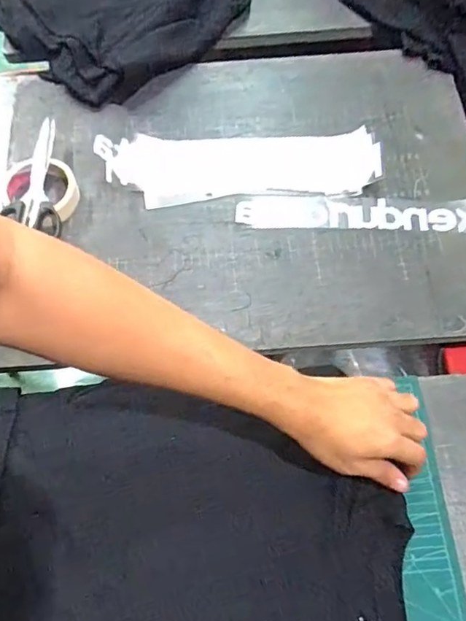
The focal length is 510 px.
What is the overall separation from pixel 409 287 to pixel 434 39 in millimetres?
388

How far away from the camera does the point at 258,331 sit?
1.880 ft

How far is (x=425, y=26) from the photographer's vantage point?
29.65 inches

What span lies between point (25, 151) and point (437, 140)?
1.753ft

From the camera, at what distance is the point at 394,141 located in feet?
2.29

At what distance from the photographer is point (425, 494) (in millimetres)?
490

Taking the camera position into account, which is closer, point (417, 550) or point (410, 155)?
point (417, 550)

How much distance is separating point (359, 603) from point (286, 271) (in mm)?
358

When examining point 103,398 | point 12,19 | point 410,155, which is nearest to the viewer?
point 103,398

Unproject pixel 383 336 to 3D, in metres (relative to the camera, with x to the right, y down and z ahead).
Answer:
(0.167, 0.031, 0.571)

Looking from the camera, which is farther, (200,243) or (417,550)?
(200,243)

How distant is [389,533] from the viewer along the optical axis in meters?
0.47

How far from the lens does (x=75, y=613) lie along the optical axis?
1.480 feet

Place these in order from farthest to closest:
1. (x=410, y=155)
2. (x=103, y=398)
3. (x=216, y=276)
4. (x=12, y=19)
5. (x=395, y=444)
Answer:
(x=12, y=19) → (x=410, y=155) → (x=216, y=276) → (x=103, y=398) → (x=395, y=444)

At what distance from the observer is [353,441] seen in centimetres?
43.0

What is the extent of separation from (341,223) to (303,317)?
0.14m

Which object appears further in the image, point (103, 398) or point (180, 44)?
point (180, 44)

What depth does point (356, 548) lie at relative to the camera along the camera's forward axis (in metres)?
0.47

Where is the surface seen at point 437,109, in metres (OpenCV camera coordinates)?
(0.277, -0.270, 0.723)

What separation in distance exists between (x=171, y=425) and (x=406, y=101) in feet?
1.79

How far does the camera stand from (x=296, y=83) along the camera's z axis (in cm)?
73.0

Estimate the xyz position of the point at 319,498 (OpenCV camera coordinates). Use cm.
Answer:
(8.4, 18.2, 48.1)

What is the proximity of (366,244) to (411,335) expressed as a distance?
5.05 inches
